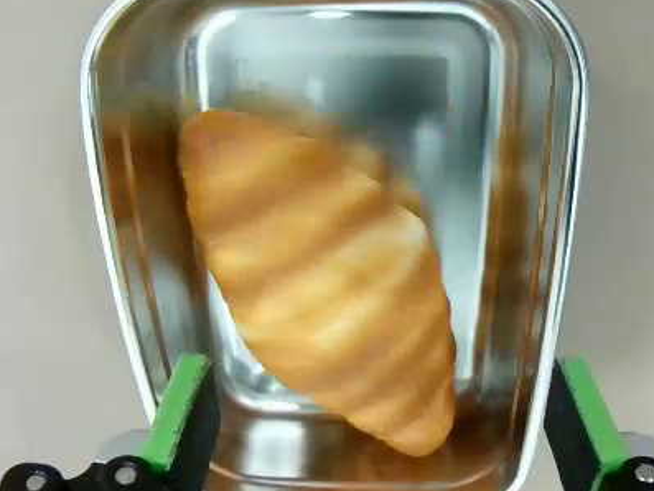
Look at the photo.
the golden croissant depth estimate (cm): 18
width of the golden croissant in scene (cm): 7
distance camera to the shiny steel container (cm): 16
